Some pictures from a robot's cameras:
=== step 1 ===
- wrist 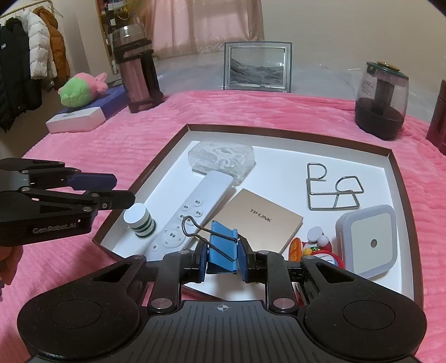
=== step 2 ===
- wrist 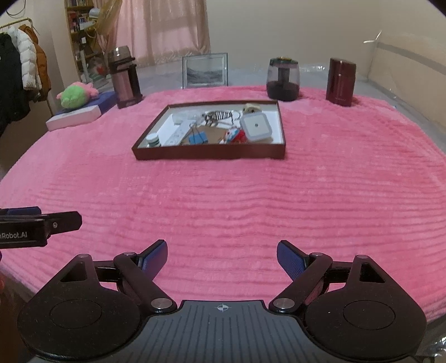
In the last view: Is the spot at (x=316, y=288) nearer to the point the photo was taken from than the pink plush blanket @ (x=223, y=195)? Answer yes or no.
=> yes
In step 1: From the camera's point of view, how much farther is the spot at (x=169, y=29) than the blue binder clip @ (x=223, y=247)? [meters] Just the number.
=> 1.423
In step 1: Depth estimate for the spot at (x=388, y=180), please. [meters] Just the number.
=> 0.231
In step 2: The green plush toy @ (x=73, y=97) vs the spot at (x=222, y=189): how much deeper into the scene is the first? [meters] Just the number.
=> 0.335
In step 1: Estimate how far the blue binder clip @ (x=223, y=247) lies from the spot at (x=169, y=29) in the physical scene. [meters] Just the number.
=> 2.241
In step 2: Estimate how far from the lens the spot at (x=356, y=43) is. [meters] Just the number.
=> 0.985
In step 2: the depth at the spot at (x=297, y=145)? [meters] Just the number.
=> 0.451
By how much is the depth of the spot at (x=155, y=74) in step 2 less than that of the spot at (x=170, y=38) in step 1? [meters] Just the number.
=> 0.238
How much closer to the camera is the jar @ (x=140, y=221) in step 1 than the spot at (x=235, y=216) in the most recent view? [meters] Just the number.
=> 0.093
